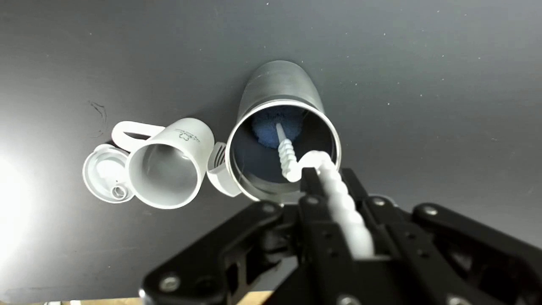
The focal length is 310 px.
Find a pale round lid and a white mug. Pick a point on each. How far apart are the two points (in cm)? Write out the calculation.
Pale round lid: at (104, 173), depth ~ 47.3 cm
White mug: at (168, 157), depth ~ 44.2 cm
Gap across the image ~ 11.0 cm
Depth gap = 47.3 - 44.2 = 3.1 cm
Total distance = sqrt(gap across the image**2 + depth gap**2) = sqrt(11.0**2 + 3.1**2) = 11.4 cm
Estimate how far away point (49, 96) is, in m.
0.444
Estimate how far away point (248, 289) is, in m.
0.114
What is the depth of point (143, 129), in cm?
40.4
